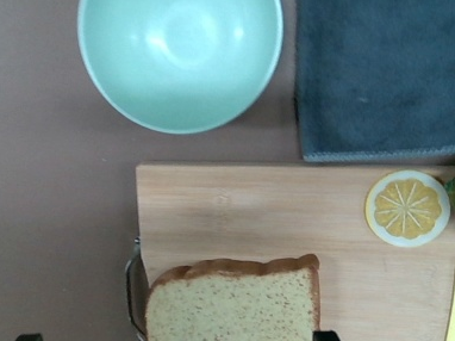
Give me the position of the slice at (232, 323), taking the gripper's closed fingertip point as the reference, in mm along the camera axes (x forward, y right, z up). -> (204, 29, -62)
